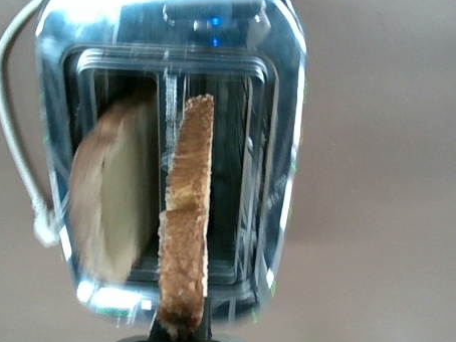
Width across the browned bread slice, please.
Answer:
about 1.7 centimetres
Can you tell how far the browned bread slice is from the camera?
Answer:
about 13.2 centimetres
